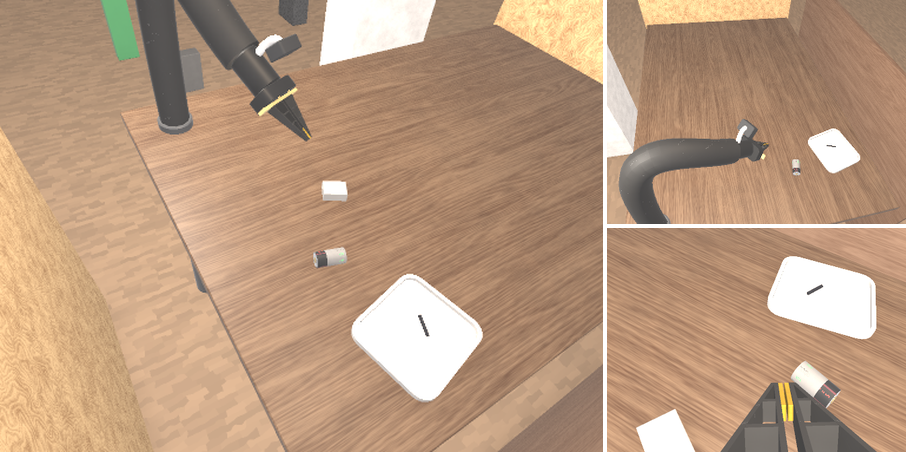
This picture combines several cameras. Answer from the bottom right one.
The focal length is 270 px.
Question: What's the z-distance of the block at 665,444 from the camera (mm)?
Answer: 297 mm

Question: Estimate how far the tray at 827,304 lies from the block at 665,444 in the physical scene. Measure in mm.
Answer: 351 mm

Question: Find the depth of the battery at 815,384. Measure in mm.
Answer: 353 mm

